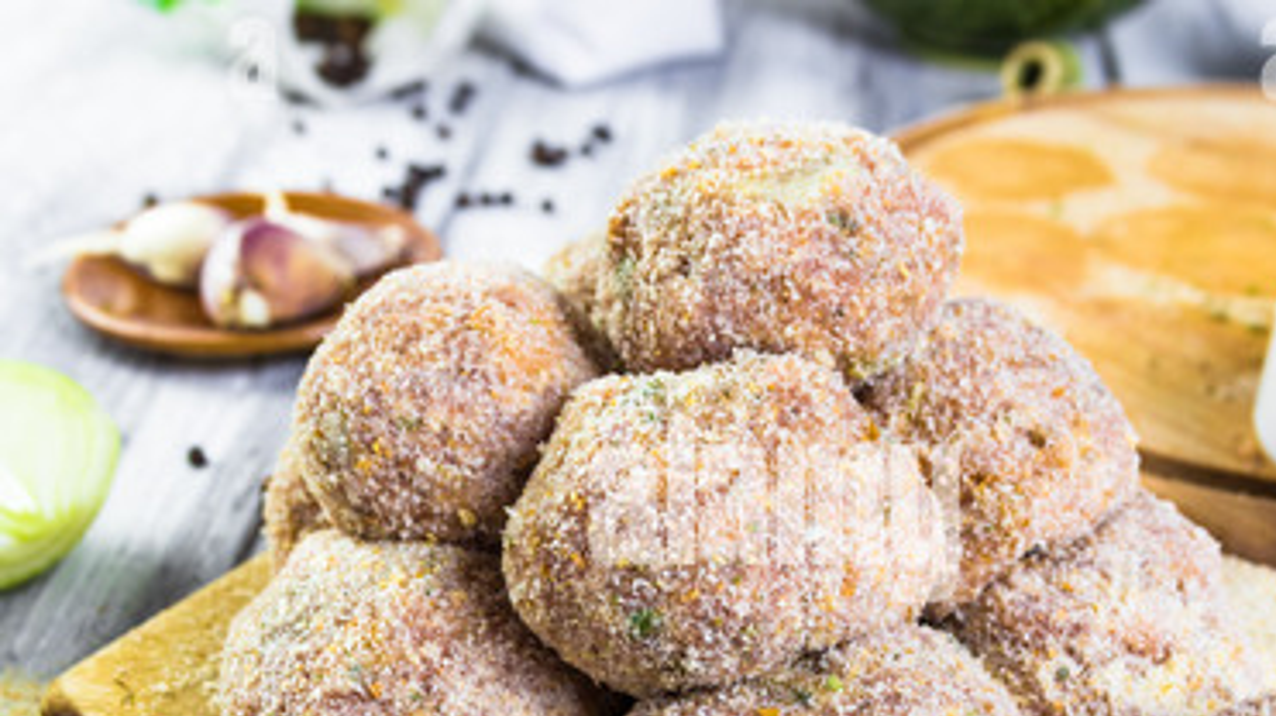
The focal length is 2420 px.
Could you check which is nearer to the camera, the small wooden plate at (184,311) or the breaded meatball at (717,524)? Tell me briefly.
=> the breaded meatball
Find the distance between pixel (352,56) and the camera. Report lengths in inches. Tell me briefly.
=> Looks like 27.2 inches.
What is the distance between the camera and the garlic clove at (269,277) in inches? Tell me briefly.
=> 21.8 inches, roughly.
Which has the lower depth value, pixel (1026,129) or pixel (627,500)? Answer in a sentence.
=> It's pixel (627,500).
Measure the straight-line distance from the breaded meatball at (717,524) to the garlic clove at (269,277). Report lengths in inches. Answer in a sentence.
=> It's about 8.6 inches.
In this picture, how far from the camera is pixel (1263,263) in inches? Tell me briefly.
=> Depth: 22.8 inches.
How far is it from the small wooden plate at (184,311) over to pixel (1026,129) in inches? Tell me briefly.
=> 8.6 inches or so.
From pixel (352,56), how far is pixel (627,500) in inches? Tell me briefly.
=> Best guess: 14.1 inches.
